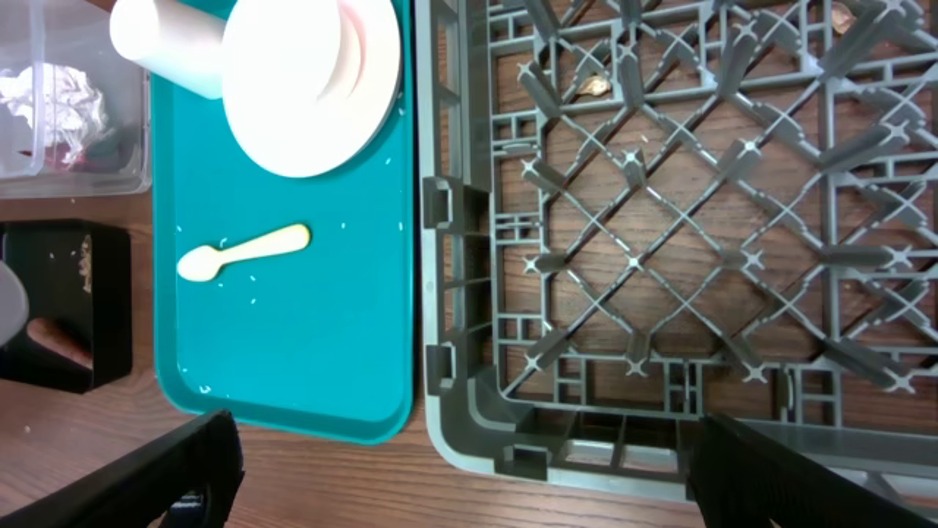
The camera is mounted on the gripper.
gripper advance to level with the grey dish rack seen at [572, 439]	5.6 in
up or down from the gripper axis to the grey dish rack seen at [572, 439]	Down
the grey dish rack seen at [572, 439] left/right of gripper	Right
